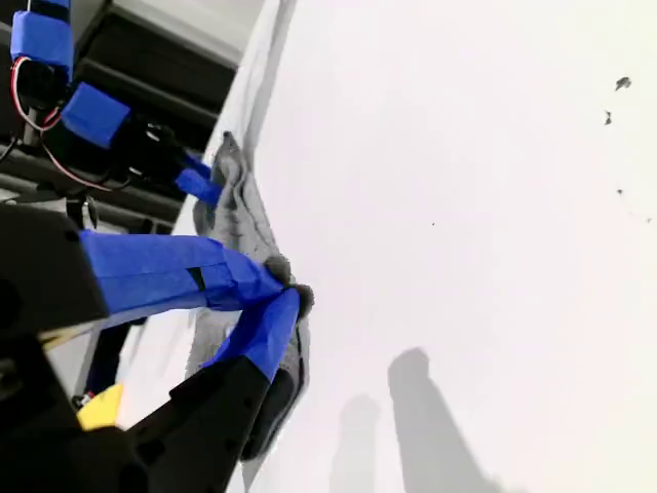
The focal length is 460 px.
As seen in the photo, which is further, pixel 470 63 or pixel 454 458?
pixel 470 63

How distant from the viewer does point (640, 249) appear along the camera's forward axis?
0.10 m

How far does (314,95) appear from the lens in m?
0.33

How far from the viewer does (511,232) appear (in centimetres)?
13.3

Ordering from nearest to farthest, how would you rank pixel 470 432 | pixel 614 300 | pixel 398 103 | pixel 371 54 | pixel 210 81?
pixel 614 300 → pixel 470 432 → pixel 398 103 → pixel 371 54 → pixel 210 81

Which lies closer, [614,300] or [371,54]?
[614,300]

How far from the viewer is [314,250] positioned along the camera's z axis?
250mm

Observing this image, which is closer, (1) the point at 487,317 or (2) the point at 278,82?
(1) the point at 487,317

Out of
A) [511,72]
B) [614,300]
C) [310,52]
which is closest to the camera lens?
[614,300]

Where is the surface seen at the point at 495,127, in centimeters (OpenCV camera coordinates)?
(5.3, -3.9, 15.1)

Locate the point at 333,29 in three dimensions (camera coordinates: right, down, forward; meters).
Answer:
(0.000, -0.155, 0.332)

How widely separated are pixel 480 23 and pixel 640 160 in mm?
97

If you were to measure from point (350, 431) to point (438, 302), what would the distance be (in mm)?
62

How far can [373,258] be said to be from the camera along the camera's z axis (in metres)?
0.19

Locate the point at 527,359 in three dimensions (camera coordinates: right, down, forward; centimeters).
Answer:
(4.9, 2.8, 11.7)

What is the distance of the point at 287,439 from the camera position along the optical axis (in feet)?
0.70

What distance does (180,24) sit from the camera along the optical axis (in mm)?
1867

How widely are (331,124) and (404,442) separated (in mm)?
194

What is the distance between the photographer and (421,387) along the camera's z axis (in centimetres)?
14.7

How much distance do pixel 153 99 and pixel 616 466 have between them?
266.9 cm

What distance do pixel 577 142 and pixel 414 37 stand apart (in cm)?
12.4

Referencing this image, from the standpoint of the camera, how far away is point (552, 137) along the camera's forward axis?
0.426 ft

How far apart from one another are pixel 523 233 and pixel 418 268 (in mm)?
44
